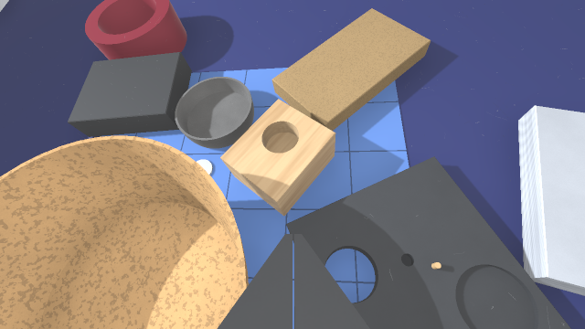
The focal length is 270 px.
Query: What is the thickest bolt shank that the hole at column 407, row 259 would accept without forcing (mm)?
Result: 9 mm
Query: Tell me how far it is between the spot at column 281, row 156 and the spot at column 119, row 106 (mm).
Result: 196 mm
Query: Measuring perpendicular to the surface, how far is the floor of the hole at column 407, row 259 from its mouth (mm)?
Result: 7 mm
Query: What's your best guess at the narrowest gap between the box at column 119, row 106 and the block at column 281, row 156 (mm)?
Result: 93 mm
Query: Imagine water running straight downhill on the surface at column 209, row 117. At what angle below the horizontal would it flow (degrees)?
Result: 0 degrees
